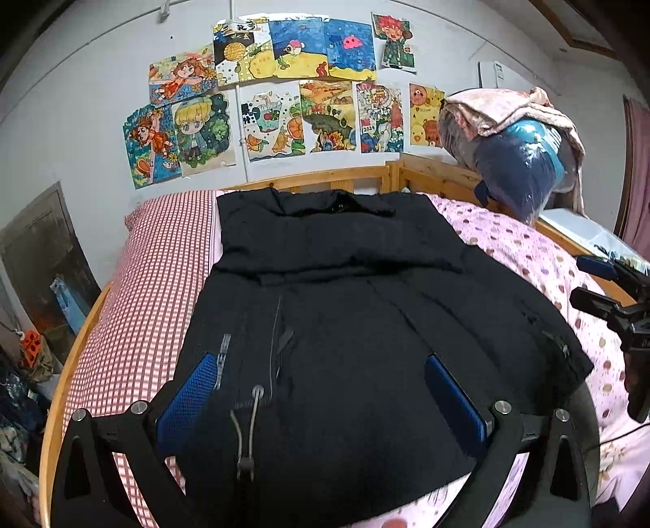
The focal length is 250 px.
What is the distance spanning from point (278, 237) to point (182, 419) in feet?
1.15

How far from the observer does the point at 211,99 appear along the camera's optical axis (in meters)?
0.78

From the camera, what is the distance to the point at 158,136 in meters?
0.78

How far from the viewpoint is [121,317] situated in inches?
10.19

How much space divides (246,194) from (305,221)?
19.4 centimetres

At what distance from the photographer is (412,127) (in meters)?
1.11

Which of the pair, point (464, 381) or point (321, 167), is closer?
point (464, 381)

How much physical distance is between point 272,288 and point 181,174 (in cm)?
94.2

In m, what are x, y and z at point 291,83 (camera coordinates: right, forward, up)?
(-0.131, 0.841, 0.874)

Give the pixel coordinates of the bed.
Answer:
(540, 260)

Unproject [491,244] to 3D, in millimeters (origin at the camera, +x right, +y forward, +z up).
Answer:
(372, 451, 82)

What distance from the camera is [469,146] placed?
61.2cm

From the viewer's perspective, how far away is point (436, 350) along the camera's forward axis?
213mm

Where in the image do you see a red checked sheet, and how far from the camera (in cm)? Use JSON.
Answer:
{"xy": [150, 264], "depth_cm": 33.7}

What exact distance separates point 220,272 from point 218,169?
833 millimetres

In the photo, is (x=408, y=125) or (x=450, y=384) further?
(x=408, y=125)

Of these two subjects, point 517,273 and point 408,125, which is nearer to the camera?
point 517,273

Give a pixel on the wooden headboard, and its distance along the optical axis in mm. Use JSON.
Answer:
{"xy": [327, 179], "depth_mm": 1085}

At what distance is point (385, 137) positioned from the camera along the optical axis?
1102 millimetres

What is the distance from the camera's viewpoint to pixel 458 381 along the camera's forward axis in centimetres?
8.1
